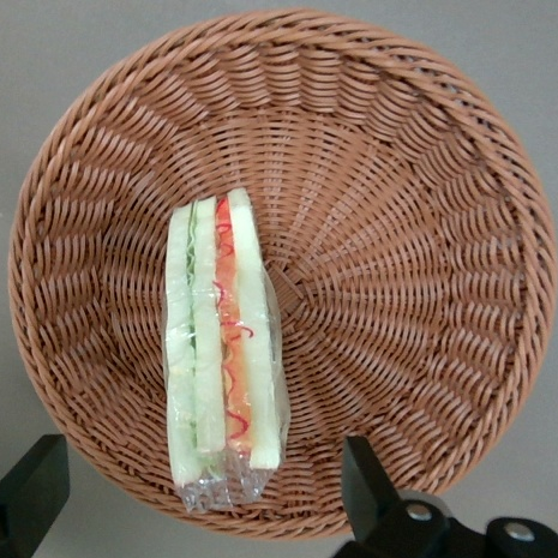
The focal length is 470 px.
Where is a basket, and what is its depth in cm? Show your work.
Pixel: (408, 240)
Endpoints: (28, 372), (534, 172)
Span in pixels = sqrt((534 - 28)^2 + (372 - 172)^2) = 544 px
Physical span: about 29.0 cm
Distance from the camera = focal length * physical span / span in pixels = 470 * 29.0 / 544 = 25.1 cm
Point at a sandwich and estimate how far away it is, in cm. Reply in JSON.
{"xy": [219, 342], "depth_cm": 21.6}
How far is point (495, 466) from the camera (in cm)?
32.3
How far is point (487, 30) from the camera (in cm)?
25.9
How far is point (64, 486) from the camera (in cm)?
14.5
